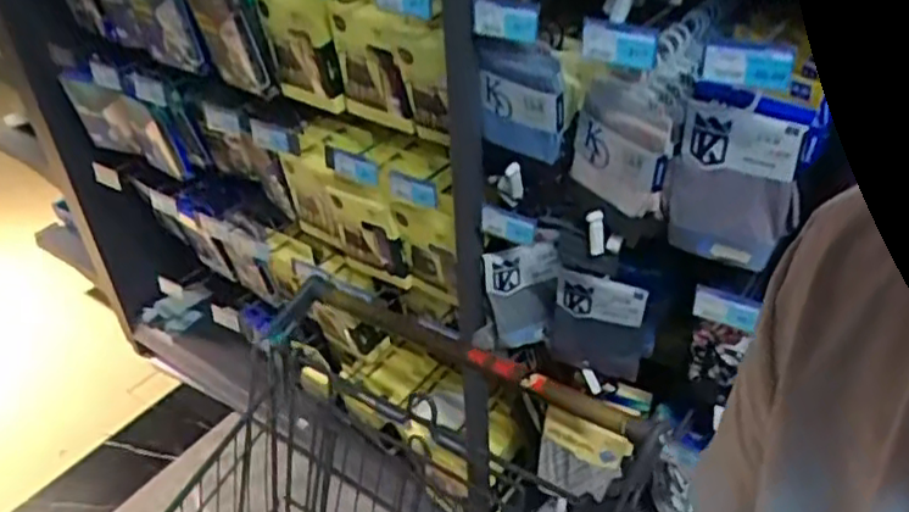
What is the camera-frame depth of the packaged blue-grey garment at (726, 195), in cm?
81.5
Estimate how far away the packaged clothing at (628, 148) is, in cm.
88.5
